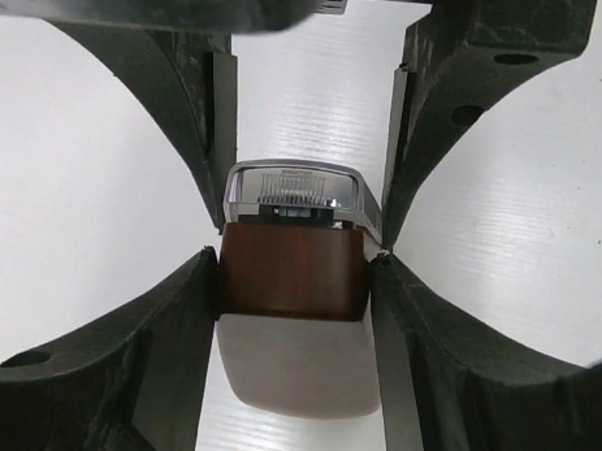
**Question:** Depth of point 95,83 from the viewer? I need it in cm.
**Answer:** Roughly 37.4 cm.

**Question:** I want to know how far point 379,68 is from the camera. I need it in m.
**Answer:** It's roughly 0.362 m from the lens.

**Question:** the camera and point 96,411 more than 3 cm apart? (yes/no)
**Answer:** yes

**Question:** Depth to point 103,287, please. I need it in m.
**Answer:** About 0.336 m.

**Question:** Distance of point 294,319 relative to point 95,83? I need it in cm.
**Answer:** About 31.5 cm, straight-line.

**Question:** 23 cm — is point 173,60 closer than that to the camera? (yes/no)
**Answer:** yes

